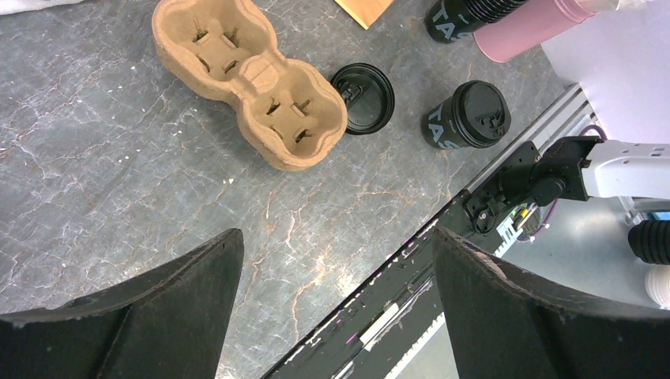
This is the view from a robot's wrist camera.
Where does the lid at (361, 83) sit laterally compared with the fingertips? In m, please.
Approximately 0.032 m to the right.

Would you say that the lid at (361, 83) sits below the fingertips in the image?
No.

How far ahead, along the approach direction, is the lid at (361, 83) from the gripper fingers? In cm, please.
Around 32.0 cm forward.

